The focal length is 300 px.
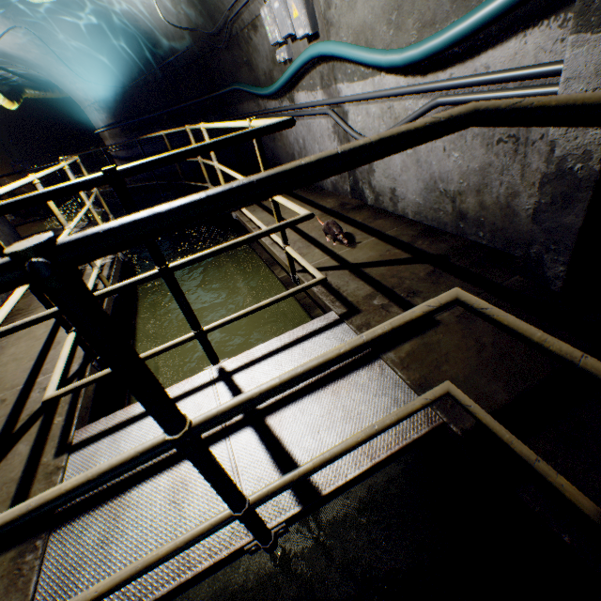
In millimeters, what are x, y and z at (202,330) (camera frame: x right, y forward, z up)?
(-610, 1868, -184)

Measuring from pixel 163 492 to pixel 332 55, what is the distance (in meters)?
3.78

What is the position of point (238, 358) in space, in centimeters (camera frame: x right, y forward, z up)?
(-42, 203, -39)

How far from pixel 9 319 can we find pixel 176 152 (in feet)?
11.2

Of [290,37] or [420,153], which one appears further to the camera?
[290,37]

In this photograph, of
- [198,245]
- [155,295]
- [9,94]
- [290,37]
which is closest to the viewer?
[290,37]

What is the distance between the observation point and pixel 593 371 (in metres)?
0.64

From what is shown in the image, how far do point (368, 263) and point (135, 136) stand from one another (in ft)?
29.4

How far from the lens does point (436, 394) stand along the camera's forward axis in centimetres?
118

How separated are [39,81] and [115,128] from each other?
7404 millimetres

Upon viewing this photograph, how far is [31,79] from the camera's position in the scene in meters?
11.6

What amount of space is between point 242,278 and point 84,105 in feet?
27.1

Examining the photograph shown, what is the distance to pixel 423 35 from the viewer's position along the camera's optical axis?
2166 millimetres

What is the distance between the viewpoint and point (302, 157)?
4938 mm

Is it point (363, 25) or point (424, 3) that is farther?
point (363, 25)

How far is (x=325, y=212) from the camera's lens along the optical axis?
386 cm

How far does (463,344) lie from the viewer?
1691 millimetres

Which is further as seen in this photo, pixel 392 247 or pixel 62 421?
pixel 392 247

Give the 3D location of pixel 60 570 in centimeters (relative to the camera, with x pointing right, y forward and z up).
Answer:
(-99, 123, -111)

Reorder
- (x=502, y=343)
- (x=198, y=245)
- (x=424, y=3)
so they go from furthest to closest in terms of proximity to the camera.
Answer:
1. (x=198, y=245)
2. (x=424, y=3)
3. (x=502, y=343)

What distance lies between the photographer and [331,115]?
3.51 meters

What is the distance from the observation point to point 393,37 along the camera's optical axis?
2398 mm

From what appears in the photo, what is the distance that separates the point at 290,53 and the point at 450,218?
3.06 m
